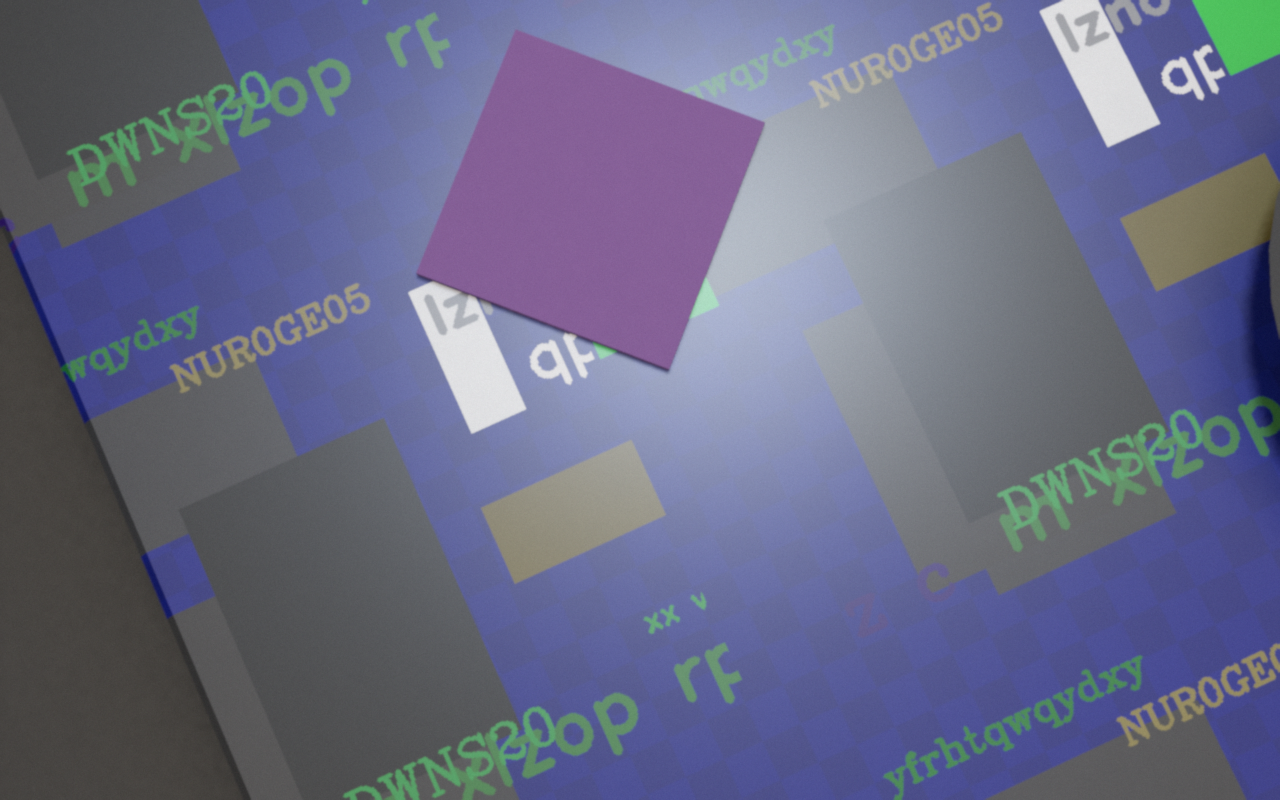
i need the depth for pixel column 688, row 151
Measure in inches. -> 21.1
Give the depth of pixel column 814, row 278 relative to the camera. Measure in inches. -> 21.0
camera to the tile seen at column 591, row 199 distance pls
Measure in inches. -> 21.0
I need to know if pixel column 18, row 383 is closer than 23 inches to the camera. (yes/no) -> no
Where along the depth axis is pixel column 1023, row 765, counting from the camera? Measure in inches. -> 20.3
